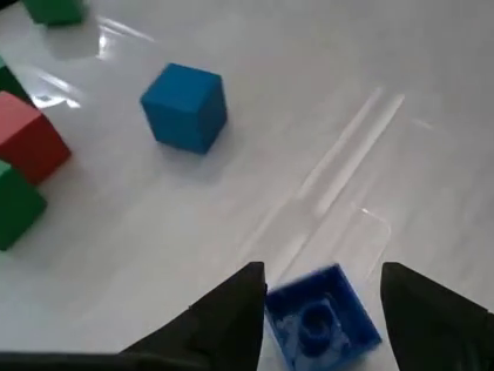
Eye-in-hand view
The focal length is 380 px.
Figure out if the end effector must move up or down in its own image frame to point at the blue cube at pixel (182, 107).

up

Figure out if the end effector must move up or down in its own image frame to point at the small blue block.

down

Figure out if the end effector must move up or down in its own image frame to point at the red cube at pixel (17, 132).

up

Is the blue cube at pixel (182, 107) on the gripper's right or left side?

left

Given the gripper's current pointing direction, how far ahead of the fingertips is the red cube at pixel (17, 132) in mm? Just the number.

76

